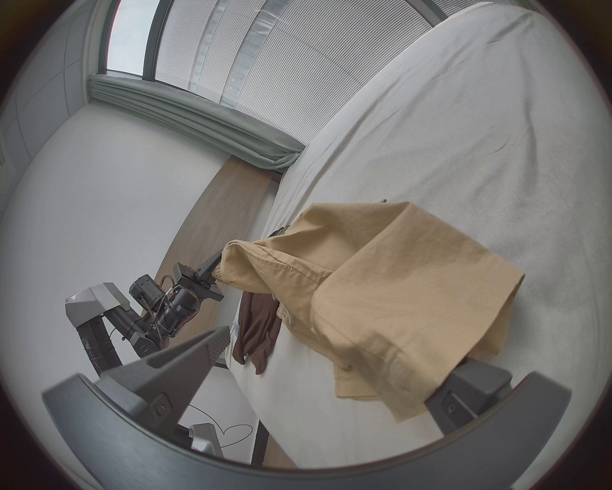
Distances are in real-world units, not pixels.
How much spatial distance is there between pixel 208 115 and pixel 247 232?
0.94 m

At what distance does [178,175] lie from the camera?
937 millimetres

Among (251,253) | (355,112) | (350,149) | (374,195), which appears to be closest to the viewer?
(251,253)

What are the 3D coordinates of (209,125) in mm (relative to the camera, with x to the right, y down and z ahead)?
(-721, -897, 959)

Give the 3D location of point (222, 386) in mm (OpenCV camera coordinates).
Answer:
(-403, 674, 588)

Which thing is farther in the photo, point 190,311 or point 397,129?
point 397,129

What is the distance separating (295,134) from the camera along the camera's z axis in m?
1.16

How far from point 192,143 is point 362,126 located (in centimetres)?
136.6

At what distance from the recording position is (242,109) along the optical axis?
40.31 inches

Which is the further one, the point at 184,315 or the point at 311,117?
the point at 311,117

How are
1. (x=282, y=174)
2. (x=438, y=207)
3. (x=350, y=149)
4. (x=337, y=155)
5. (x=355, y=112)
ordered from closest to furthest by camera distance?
1. (x=438, y=207)
2. (x=350, y=149)
3. (x=337, y=155)
4. (x=355, y=112)
5. (x=282, y=174)

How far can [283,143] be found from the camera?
112.9cm

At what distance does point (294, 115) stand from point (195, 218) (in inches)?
39.52

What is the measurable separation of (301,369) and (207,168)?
4.497 feet

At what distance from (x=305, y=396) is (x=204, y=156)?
1.53 m

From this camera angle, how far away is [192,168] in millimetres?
1008

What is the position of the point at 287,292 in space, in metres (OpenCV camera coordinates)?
(-0.026, 0.066, 0.229)

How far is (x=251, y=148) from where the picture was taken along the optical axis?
1125mm

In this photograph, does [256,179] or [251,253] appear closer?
[251,253]

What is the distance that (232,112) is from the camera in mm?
932

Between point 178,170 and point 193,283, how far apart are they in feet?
3.84

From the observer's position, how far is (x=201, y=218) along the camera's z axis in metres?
0.92

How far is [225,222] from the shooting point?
3.255 feet
